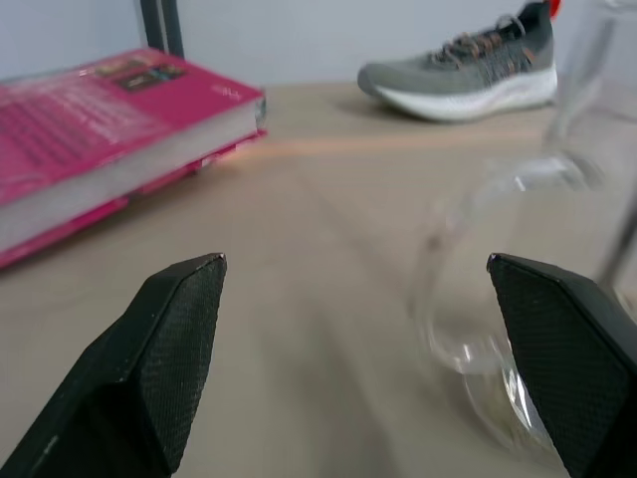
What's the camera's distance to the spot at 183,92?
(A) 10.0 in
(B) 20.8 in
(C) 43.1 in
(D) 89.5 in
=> A
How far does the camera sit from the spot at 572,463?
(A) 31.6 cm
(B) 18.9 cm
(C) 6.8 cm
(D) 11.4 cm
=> C
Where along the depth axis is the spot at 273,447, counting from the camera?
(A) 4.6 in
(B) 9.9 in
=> A
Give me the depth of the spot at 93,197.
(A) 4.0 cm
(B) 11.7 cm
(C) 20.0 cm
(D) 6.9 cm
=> C
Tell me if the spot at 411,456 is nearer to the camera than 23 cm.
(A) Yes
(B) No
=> A
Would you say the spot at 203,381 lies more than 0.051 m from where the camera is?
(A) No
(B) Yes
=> B
